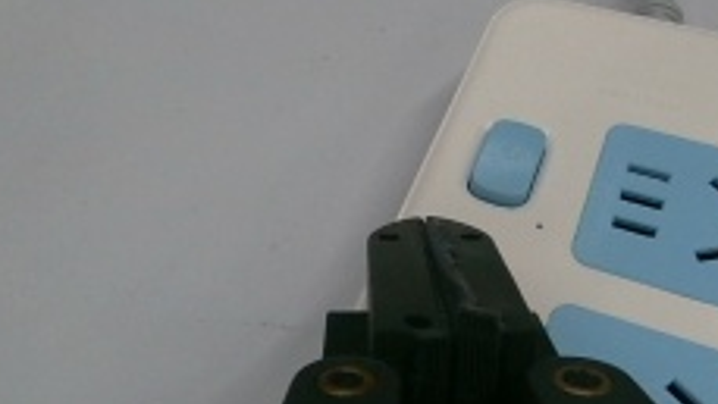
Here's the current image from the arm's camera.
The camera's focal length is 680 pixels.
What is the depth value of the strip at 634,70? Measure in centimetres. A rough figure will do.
14
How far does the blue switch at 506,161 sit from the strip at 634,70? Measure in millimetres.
39
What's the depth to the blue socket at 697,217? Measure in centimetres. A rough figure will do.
12
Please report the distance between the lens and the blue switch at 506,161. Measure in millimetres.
129
